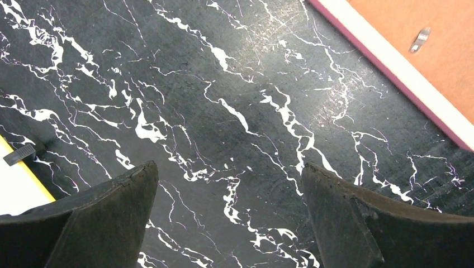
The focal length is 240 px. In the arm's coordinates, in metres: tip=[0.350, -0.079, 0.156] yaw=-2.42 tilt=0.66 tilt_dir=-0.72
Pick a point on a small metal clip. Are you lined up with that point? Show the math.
Small metal clip: at (422, 38)
Where the gripper would land if lowered vertically: (241, 125)
Gap right in the image ≈ 0.181 m
Gap up in the image ≈ 0.095 m
Image right, in the arm's axes = (cos(yaw), sin(yaw)) = (cos(-2.42), sin(-2.42)) = (-0.751, -0.661)
Image up, in the arm's axes = (-sin(yaw), cos(yaw)) = (0.661, -0.751)
Move = gap right × image right + gap up × image up = 0.181 × (-0.751, -0.661) + 0.095 × (0.661, -0.751) = (-0.073, -0.191) m
New position = tip + move = (0.350, -0.079) + (-0.073, -0.191) = (0.277, -0.270) m
Distance to move = √((-0.073)² + (-0.191)²) = 0.204 m
Lined up (within 0.02 m)? 0.204 ≥ 0.02, so no
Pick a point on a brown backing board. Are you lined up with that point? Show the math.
Brown backing board: at (397, 17)
Where the gripper would land if lowered vertically: (241, 125)
Gap right in the image ≈ 0.153 m
Gap up in the image ≈ 0.115 m
Image right, in the arm's axes = (cos(yaw), sin(yaw)) = (cos(-2.42), sin(-2.42)) = (-0.751, -0.661)
Image up, in the arm's axes = (-sin(yaw), cos(yaw)) = (0.661, -0.751)
Move = gap right × image right + gap up × image up = 0.153 × (-0.751, -0.661) + 0.115 × (0.661, -0.751) = (-0.039, -0.187) m
New position = tip + move = (0.350, -0.079) + (-0.039, -0.187) = (0.311, -0.266) m
Distance to move = √((-0.039)² + (-0.187)²) = 0.191 m
Lined up (within 0.02 m)? 0.191 ≥ 0.02, so no
